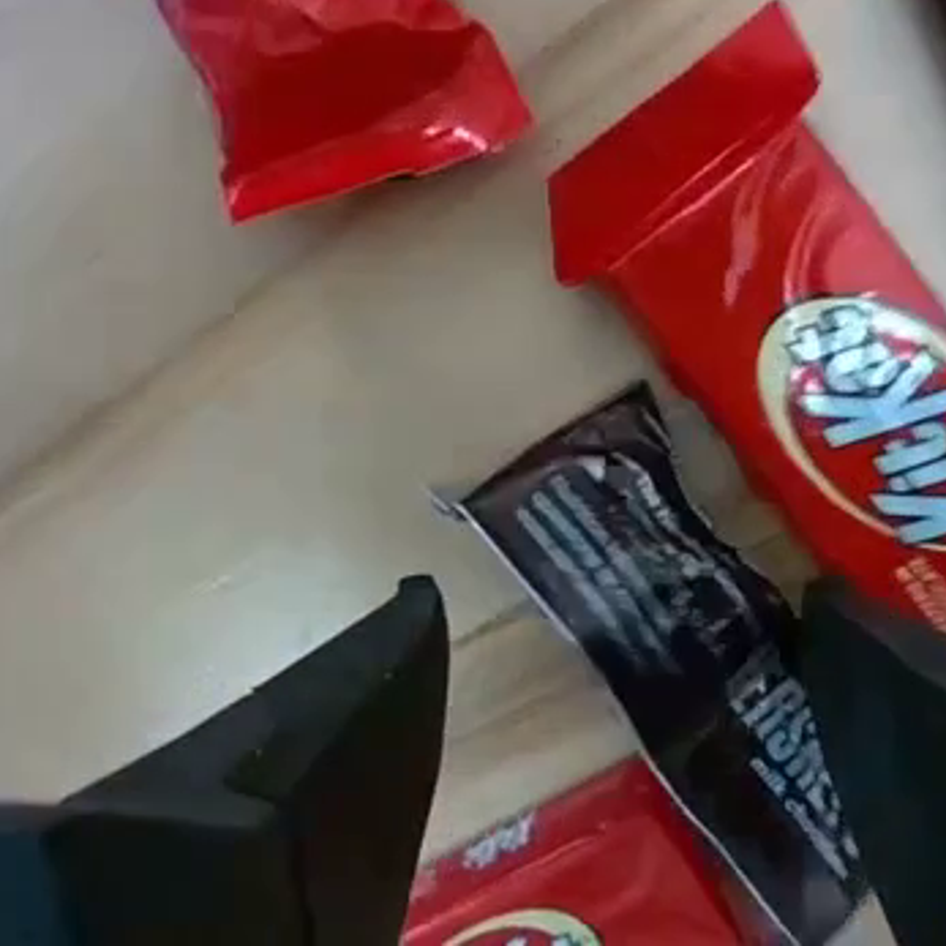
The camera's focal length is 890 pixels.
Counting items across the picture from one side, which side, left or right, should you count from for the red bar seen at [865, 456] to be counted after the dark brown bar seen at [691, 644]?
1: right
2: left
2
Packing a shelf left to right in the order shown in the photo, does the dark brown bar seen at [691, 644] go in after or before the red bar seen at [865, 456]?
1: before
2: after
1
